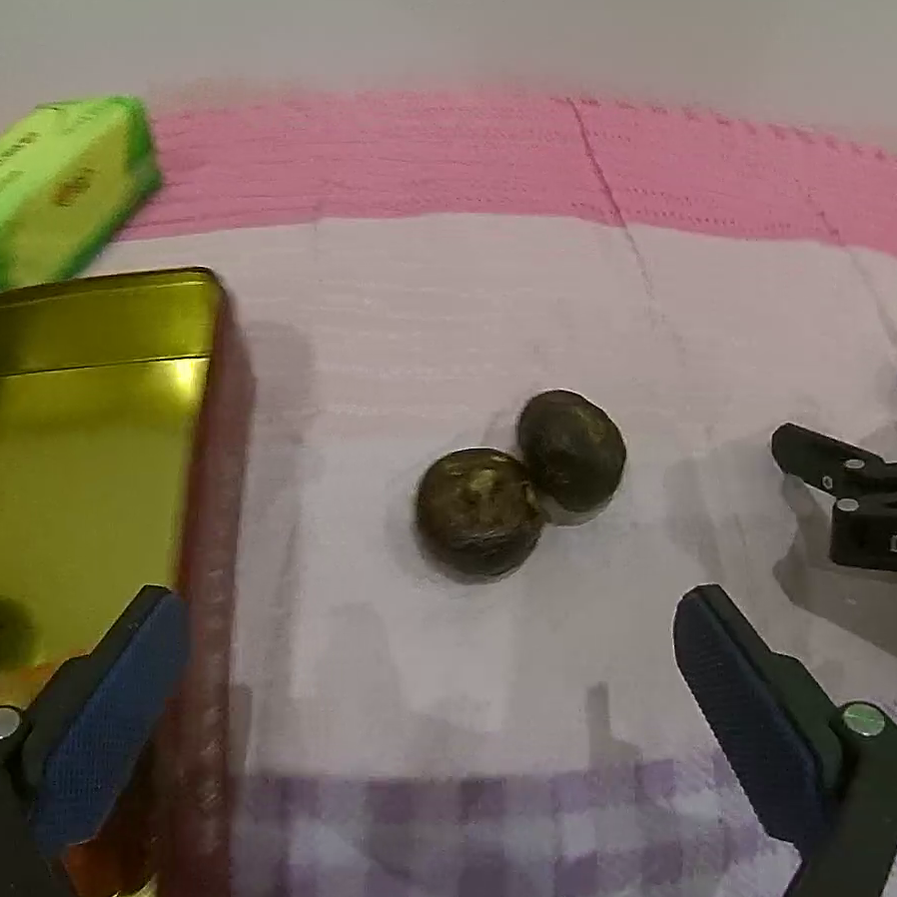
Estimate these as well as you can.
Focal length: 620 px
Pushing it away from the image centre, which direction does the tray at [56, 439] go: right or left?
a) left b) right
Answer:
a) left
To centre the tray at [56, 439] in the photo, should the tray at [56, 439] be slid right or left, as seen from the camera?
a) left b) right
Answer:
b) right
